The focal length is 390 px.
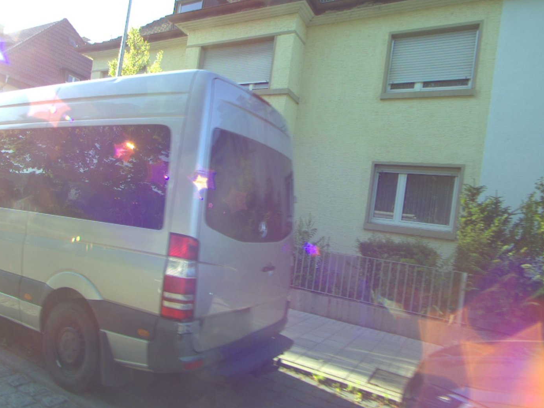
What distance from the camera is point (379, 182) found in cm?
1007

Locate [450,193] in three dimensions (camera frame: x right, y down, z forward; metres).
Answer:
(4.04, -0.21, 9.31)

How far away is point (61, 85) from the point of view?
361 centimetres

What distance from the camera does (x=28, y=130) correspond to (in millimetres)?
3655

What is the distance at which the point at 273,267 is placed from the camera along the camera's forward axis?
3.61 meters

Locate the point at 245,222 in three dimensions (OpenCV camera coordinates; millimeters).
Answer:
(-216, 144, 3157)

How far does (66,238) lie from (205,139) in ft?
4.87

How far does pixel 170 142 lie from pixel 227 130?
446mm

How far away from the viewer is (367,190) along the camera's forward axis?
971 centimetres

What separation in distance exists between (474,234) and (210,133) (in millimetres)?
5286

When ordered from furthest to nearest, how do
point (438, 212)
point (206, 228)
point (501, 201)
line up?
point (438, 212) → point (501, 201) → point (206, 228)

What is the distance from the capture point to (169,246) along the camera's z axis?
2599 mm

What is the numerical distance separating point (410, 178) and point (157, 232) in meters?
8.20

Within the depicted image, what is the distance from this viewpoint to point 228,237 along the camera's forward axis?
113 inches

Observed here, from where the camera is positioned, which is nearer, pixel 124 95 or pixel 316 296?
pixel 124 95

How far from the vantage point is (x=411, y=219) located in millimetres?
9634

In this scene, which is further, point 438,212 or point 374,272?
point 438,212

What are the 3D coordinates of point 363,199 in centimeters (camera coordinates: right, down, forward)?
(220, -10, 973)

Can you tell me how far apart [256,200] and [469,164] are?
710 cm

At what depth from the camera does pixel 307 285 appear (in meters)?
7.11

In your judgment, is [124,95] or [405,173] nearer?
[124,95]

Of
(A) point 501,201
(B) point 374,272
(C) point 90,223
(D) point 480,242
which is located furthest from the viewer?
(A) point 501,201

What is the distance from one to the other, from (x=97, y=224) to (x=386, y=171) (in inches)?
312
